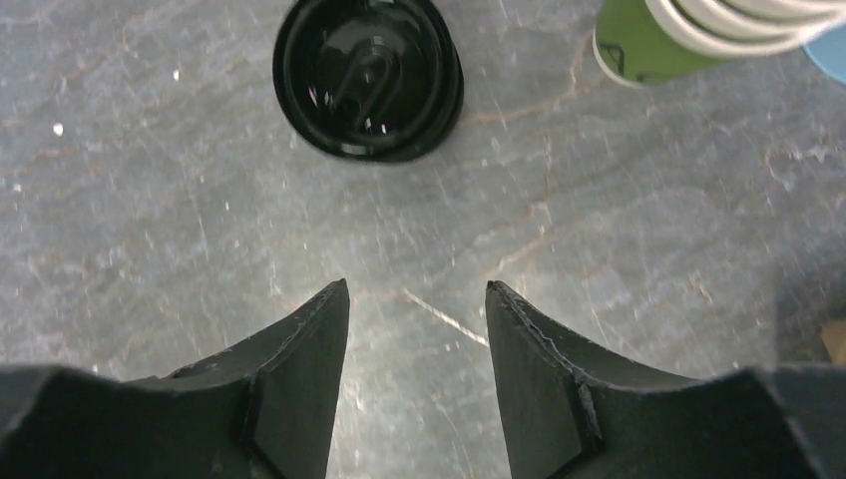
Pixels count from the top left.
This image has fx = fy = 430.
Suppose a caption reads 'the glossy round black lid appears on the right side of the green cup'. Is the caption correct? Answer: no
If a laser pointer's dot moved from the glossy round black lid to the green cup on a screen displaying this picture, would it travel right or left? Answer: right
